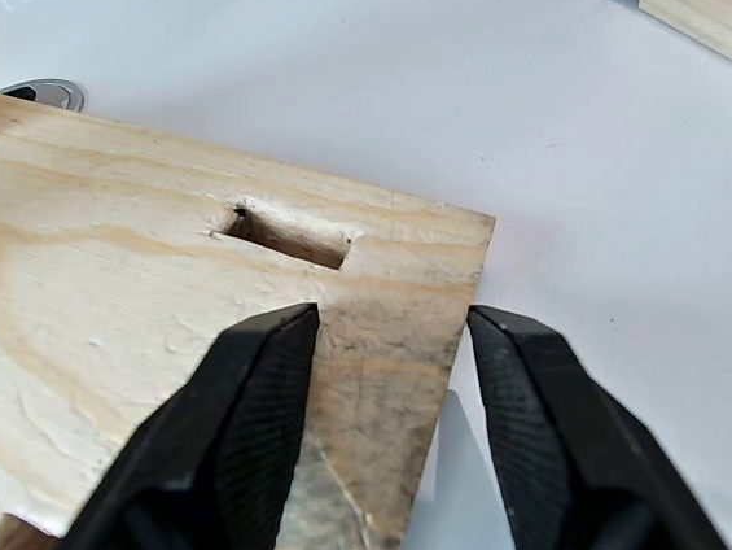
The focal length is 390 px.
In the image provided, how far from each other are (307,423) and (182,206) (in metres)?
0.08

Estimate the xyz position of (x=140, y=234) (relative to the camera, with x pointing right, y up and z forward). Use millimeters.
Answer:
(-70, 12, 127)

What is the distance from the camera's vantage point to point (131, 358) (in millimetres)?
104

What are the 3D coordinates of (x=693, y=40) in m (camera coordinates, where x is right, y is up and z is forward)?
(0.183, 0.131, 0.213)

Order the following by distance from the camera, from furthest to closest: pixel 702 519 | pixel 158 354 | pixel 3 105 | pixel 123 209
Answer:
pixel 3 105 → pixel 123 209 → pixel 158 354 → pixel 702 519

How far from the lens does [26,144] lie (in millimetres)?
154

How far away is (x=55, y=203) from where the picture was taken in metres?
0.14

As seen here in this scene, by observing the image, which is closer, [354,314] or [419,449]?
[419,449]

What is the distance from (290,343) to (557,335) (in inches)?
2.04

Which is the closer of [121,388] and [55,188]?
[121,388]

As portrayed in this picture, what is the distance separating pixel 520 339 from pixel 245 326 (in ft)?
0.17

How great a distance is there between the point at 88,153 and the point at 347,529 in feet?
0.50

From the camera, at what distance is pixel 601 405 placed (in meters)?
0.06

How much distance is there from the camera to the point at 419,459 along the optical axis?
0.269 feet

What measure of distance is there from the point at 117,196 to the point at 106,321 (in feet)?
0.15

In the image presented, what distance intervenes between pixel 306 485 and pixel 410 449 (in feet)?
0.07

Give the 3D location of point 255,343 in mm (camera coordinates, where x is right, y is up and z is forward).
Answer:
(-20, -12, 71)

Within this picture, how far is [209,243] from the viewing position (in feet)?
0.40

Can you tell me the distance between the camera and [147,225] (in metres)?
0.13

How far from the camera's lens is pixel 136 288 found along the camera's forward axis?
0.380ft

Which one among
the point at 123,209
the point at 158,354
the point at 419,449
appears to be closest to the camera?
the point at 419,449

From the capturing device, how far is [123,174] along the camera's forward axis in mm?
141

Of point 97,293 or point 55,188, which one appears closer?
point 97,293
